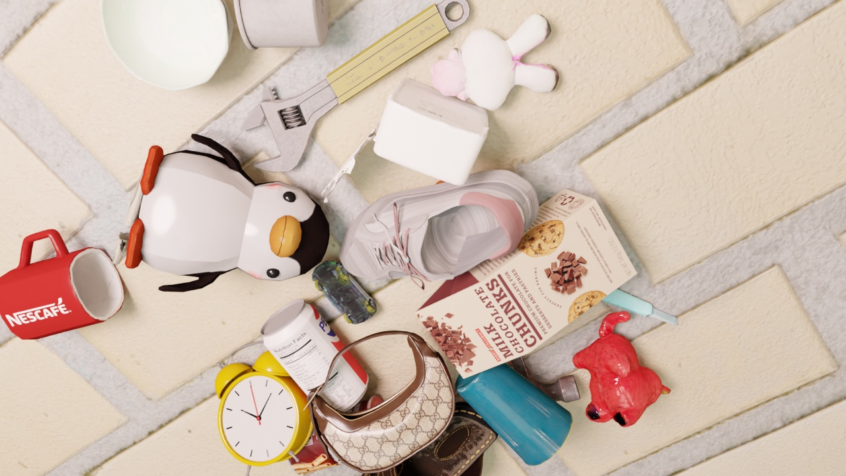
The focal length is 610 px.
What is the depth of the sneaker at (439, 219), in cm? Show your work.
Edge pixels: (340, 255), (538, 206)
True span parallel to the image plane ≈ 20.5 cm
Span in the image = √((538 - 340)² + (255 - 206)²) = 204 px
Depth = focal length × true span / span in the image = 610 × 20.5 / 204 = 61.3 cm
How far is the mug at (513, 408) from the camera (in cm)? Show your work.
Edge pixels: (460, 376), (544, 462)
True span parallel to the image plane ≈ 13.6 cm
Span in the image = √((544 - 460)² + (462 - 376)²) = 120 px
Depth = focal length × true span / span in the image = 610 × 13.6 / 120 = 69.1 cm
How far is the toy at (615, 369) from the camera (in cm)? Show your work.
Edge pixels: (603, 318), (650, 405)
True span parallel to the image plane ≈ 11.6 cm
Span in the image = √((650 - 603)² + (405 - 318)²) = 99 px
Depth = focal length × true span / span in the image = 610 × 11.6 / 99 = 71.5 cm
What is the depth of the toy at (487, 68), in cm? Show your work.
Edge pixels: (431, 67), (548, 35)
True span parallel to the image plane ≈ 11.6 cm
Span in the image = √((548 - 431)² + (67 - 35)²) = 121 px
Depth = focal length × true span / span in the image = 610 × 11.6 / 121 = 58.5 cm
